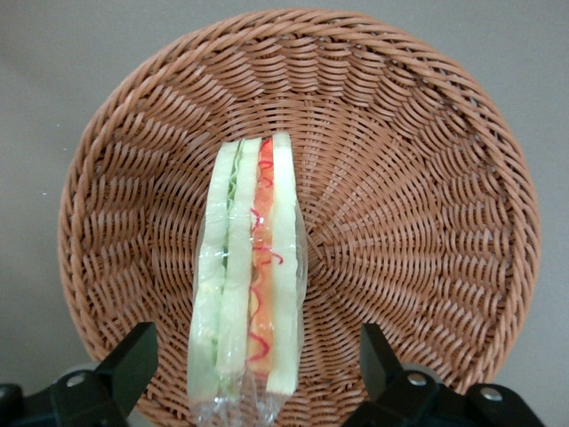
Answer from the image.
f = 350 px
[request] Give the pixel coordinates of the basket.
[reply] (417,205)
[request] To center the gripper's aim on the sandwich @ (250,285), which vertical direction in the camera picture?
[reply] up
